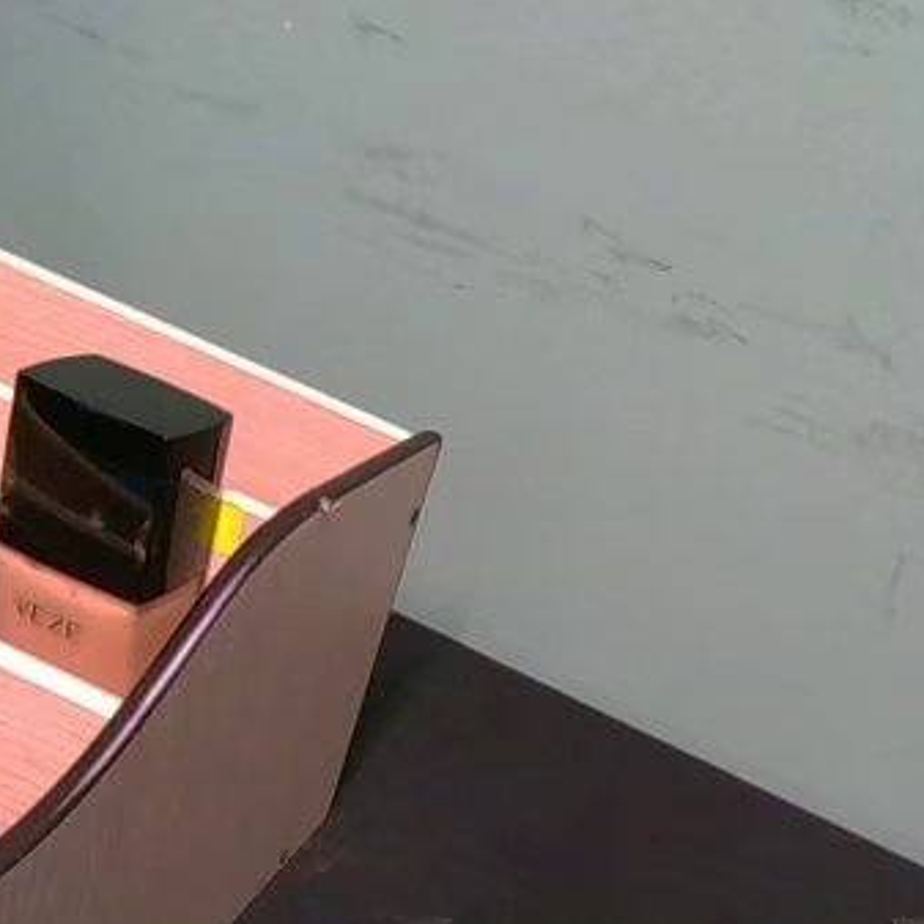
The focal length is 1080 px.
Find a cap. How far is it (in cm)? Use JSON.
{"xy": [113, 464], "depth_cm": 21.8}
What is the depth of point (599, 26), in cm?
38.9
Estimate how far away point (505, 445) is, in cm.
45.6
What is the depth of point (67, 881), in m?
0.193
